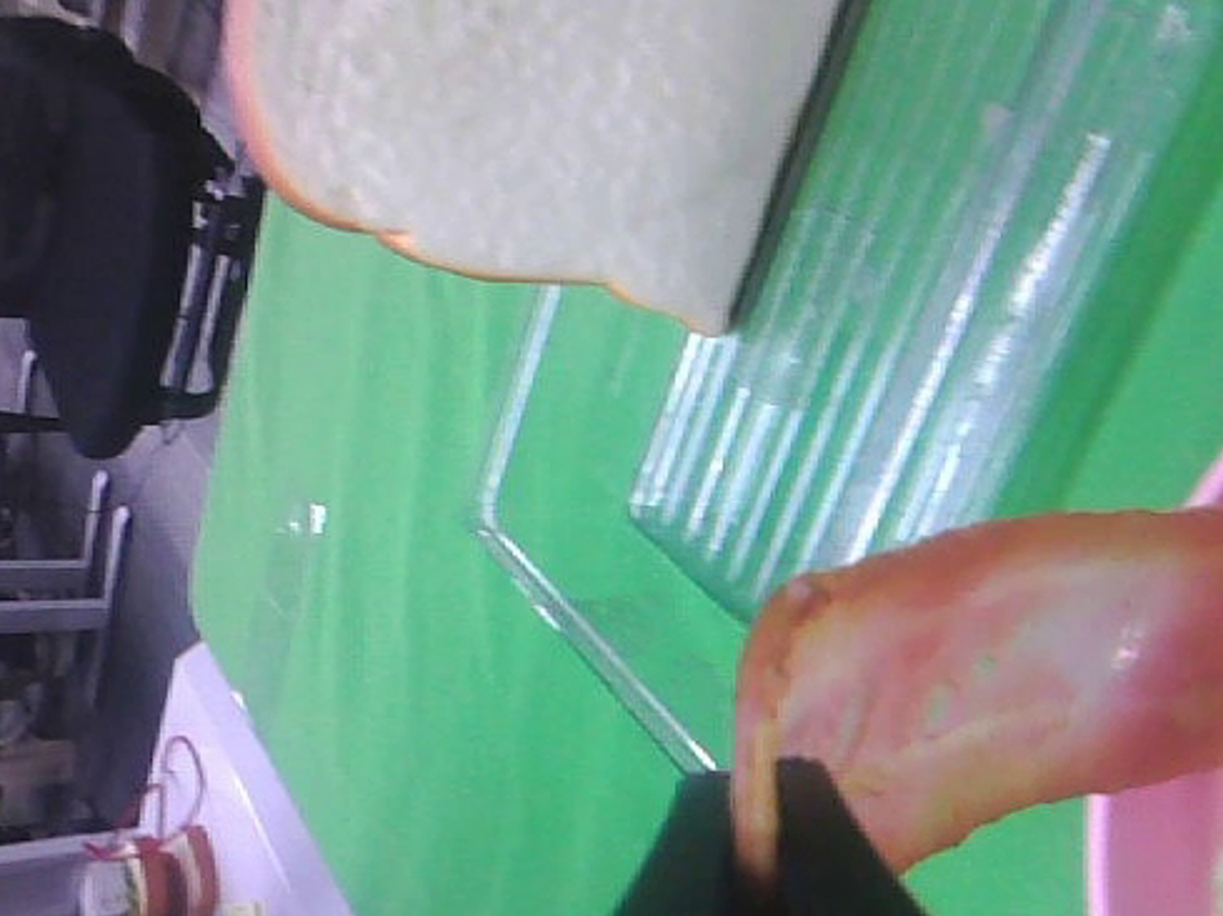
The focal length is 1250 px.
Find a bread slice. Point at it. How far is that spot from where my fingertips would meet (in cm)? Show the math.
Where the fingertips would meet: at (731, 859), depth ≈ 12.0 cm
Bread slice: at (548, 128), depth ≈ 28.0 cm
Forward = object depth - fingertip depth = 28.0 - 12.0 = 16.0 cm
Right of the fingertips ≈ -4.0 cm
Down from the fingertips ≈ -12.2 cm
Total distance = sqrt(forward^2 + right^2 + down^2) = sqrt(16.0^2 + (-4.0)^2 + (-12.2)^2) = 20.5 cm
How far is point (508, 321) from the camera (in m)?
0.423
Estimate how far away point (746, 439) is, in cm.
32.8
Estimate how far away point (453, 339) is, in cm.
45.2
